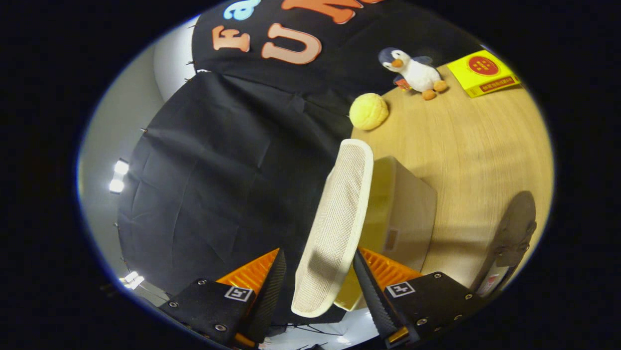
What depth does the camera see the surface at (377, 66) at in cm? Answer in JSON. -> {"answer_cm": 55.0}
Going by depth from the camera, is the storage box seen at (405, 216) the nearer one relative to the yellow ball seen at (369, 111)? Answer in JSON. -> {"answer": true}
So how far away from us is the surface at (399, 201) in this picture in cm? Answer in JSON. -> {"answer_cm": 19.1}
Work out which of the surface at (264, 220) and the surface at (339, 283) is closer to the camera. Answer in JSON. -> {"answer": "surface at (339, 283)"}
